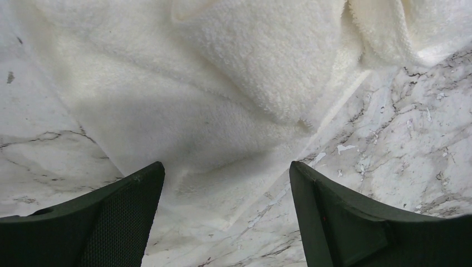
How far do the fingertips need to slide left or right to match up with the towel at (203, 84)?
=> left: 1.3cm
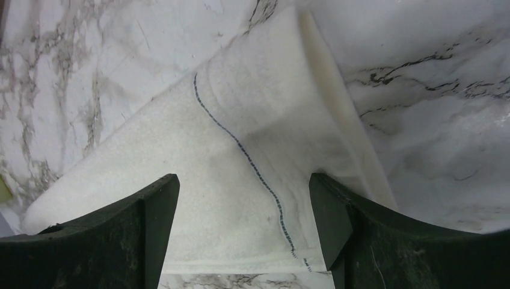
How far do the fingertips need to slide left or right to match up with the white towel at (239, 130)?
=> left: 0.4cm
